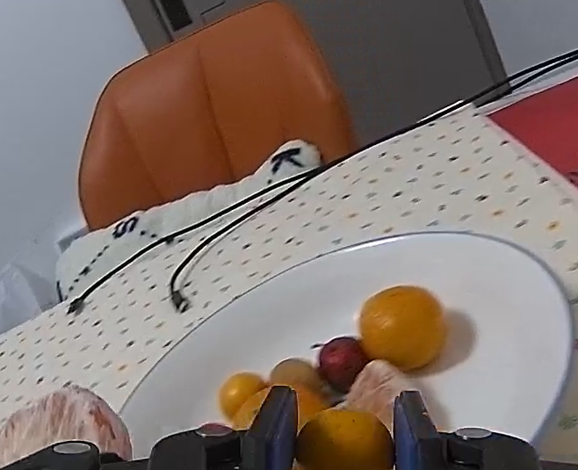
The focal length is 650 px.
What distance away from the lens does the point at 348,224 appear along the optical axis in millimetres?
471

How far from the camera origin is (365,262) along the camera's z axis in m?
0.329

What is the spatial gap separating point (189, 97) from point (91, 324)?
55.3 centimetres

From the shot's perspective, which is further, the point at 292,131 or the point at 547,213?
the point at 292,131

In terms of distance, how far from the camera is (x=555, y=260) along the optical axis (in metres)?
0.310

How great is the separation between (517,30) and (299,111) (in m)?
0.917

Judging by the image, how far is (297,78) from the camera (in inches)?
34.30

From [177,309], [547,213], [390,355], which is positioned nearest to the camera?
[390,355]

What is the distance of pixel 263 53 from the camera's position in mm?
915

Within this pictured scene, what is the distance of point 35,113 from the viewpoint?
5.664 ft

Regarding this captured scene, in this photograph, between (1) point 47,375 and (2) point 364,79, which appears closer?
(1) point 47,375

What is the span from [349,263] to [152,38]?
149.8cm

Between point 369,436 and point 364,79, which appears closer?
point 369,436

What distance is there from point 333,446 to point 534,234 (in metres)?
0.254

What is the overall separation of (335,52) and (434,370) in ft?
5.138

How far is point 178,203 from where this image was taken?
95.4 cm

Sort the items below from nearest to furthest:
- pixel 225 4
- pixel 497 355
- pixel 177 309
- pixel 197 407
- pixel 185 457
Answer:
1. pixel 185 457
2. pixel 497 355
3. pixel 197 407
4. pixel 177 309
5. pixel 225 4

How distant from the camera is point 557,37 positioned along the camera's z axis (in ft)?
4.389

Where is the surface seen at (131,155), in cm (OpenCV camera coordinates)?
(-25.2, -12.6, 102.5)

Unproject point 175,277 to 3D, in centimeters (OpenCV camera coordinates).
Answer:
(-9.0, 3.3, 51.7)

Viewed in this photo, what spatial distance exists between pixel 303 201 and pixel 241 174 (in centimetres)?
46.8

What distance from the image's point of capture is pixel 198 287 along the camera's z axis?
495mm

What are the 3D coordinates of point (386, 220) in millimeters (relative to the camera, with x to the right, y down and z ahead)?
(66, -10, 448)
